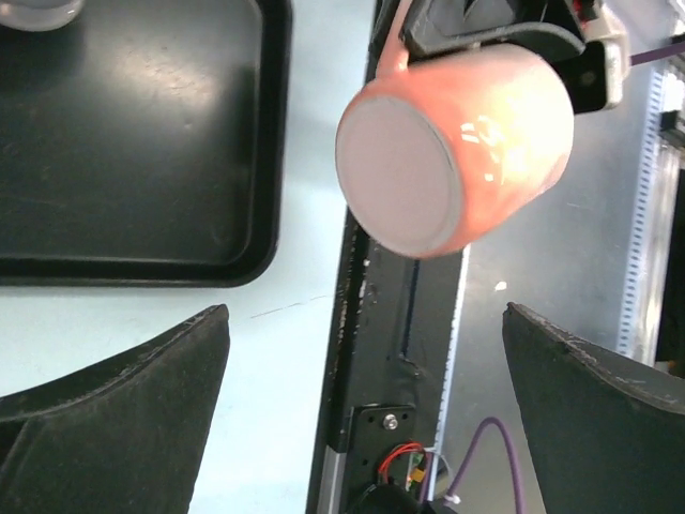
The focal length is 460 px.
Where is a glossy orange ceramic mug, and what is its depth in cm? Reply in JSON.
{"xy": [454, 131], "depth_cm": 17.6}
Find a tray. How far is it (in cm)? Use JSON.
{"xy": [99, 125], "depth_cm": 30.0}
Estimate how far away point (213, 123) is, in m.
0.34
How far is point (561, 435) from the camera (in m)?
0.10
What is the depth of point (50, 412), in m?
0.07
